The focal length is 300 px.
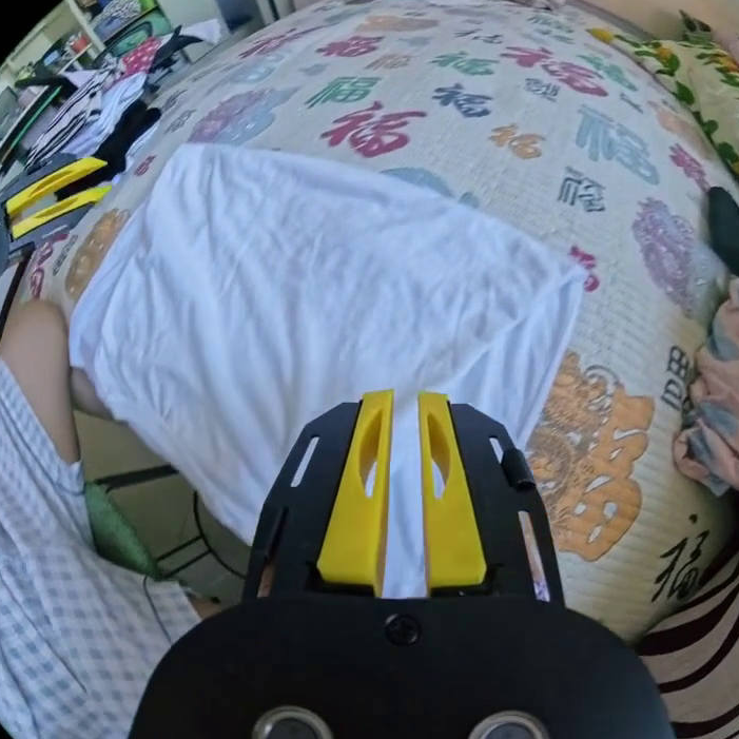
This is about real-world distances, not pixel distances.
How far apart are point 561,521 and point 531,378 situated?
0.426 feet

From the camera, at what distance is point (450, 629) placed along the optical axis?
0.038 meters

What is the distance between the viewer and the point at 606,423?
0.208 m

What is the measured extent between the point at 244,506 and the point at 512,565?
0.254 m

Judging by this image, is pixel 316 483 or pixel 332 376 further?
pixel 332 376

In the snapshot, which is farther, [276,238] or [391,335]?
[276,238]

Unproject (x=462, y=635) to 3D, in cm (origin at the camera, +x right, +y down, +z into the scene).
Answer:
(1.5, 4.7, 3.7)

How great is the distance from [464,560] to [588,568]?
0.261m

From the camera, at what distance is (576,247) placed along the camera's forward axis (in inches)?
9.66

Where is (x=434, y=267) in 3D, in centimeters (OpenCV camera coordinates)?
(5.5, -9.0, 24.7)

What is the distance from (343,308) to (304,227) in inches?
4.17

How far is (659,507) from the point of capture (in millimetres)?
182

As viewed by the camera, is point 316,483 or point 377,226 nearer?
point 316,483

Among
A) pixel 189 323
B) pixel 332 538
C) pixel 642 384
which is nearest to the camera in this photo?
pixel 332 538

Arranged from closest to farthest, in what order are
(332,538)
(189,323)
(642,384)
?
(332,538), (642,384), (189,323)

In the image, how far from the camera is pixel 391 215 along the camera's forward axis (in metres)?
0.268

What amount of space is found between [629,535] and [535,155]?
0.438 meters

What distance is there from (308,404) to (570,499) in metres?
0.243

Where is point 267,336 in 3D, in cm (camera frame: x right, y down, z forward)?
(-9.4, -3.1, 26.6)

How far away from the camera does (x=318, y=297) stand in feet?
0.861

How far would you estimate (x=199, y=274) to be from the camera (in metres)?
0.299

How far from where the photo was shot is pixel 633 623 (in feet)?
0.507

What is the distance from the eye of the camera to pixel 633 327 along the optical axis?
0.719 ft
